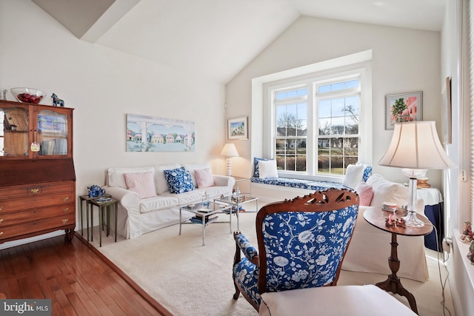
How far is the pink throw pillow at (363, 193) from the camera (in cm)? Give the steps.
Edge pixels: (362, 181), (368, 206)
Actual span ≈ 27.2 cm
Apparent span = √((368 - 362)² + (206 - 181)²) = 26 px
Focal length ≈ 240 px
Depth = focal length · actual span / apparent span = 240 · 27.2 / 26 = 251.1 cm
